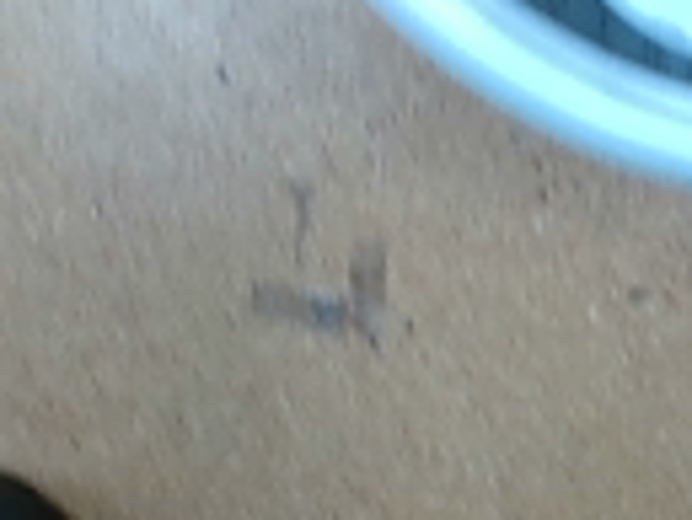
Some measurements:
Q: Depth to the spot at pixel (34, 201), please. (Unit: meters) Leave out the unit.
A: 0.550
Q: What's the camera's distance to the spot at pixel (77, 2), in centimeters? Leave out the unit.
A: 53.6
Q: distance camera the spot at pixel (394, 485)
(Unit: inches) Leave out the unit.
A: 21.8
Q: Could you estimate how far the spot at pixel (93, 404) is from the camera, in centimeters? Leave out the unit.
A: 56.1
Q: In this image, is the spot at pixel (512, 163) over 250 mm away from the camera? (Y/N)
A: Y
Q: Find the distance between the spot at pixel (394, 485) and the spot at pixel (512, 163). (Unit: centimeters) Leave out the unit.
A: 11.7
